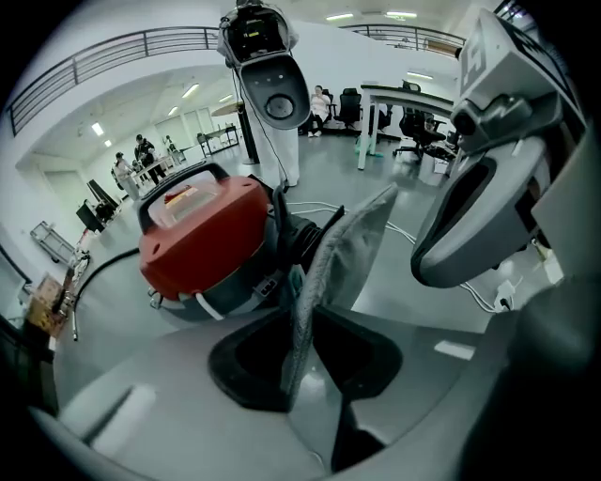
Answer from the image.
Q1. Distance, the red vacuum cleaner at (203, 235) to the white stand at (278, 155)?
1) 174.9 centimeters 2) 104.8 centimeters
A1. 2) 104.8 centimeters

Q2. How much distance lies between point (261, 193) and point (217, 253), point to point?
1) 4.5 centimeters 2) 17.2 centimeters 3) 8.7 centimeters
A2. 3) 8.7 centimeters

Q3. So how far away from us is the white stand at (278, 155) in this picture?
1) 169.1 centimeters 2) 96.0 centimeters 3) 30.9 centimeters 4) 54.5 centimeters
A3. 2) 96.0 centimeters

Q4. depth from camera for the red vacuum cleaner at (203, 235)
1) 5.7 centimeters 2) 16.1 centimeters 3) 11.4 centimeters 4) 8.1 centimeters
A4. 3) 11.4 centimeters

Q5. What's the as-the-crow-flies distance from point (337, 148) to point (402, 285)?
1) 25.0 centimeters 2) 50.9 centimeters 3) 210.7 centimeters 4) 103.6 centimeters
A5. 3) 210.7 centimeters

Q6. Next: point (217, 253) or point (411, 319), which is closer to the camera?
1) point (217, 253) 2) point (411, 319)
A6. 1) point (217, 253)

